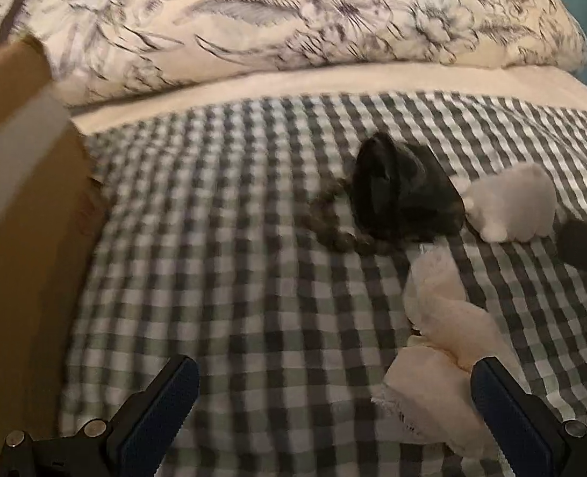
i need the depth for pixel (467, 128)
249 mm.
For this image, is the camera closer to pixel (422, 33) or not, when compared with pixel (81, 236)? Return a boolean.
False
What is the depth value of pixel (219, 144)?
263 mm.
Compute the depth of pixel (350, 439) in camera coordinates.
119 mm.
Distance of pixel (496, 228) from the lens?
169 mm.
